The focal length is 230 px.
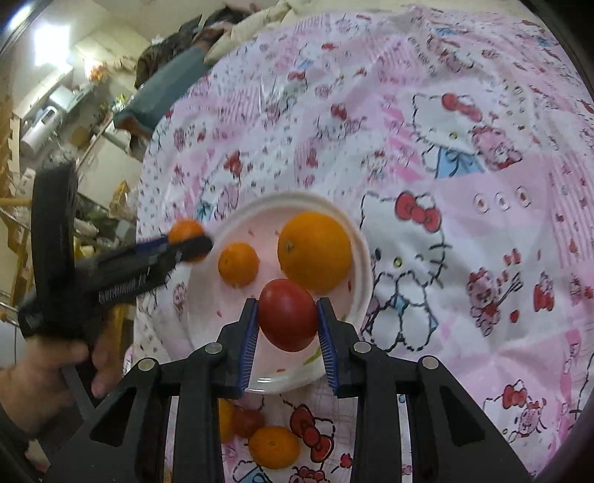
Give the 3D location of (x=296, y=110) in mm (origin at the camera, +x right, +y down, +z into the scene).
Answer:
(12, -203, 298)

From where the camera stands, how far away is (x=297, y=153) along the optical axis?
25.4 cm

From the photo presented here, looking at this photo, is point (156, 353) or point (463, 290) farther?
point (156, 353)

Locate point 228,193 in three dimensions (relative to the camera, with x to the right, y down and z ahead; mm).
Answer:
(-83, -75, 305)

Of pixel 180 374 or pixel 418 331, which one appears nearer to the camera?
pixel 180 374

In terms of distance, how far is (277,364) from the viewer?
18.4 centimetres

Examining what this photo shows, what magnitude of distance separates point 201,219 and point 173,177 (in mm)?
159

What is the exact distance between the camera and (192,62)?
19.61 inches

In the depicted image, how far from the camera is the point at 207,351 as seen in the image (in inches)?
2.89

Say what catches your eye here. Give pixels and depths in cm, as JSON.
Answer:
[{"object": "pink cartoon-cat cloth", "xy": [463, 156], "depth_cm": 15.6}, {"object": "small red fruit", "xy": [247, 422], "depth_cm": 16.4}, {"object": "small mandarin", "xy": [238, 263], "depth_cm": 22.6}, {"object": "red tomato", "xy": [289, 327], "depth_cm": 10.4}]

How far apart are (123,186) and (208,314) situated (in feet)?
6.894

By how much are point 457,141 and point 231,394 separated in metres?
0.264

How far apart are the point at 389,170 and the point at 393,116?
0.304 feet

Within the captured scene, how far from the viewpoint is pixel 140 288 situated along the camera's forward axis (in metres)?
0.116

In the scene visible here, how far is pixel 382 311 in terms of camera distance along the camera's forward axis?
16.1 cm

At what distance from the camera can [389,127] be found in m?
0.218

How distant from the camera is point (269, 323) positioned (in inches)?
4.21

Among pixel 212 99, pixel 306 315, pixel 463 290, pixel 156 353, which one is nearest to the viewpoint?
pixel 306 315
